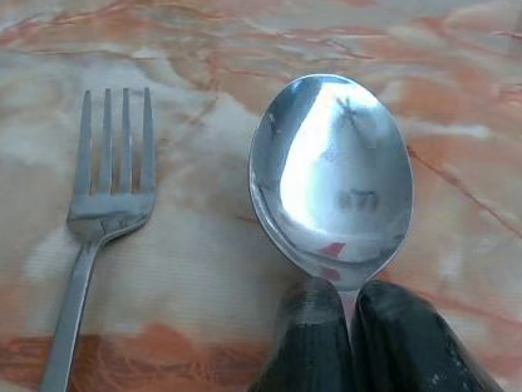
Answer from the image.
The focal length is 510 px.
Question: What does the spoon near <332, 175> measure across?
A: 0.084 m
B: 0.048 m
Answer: B

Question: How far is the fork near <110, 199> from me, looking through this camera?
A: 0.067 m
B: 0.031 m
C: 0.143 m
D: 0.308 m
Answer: C

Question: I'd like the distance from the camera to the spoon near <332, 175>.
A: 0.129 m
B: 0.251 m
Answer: A

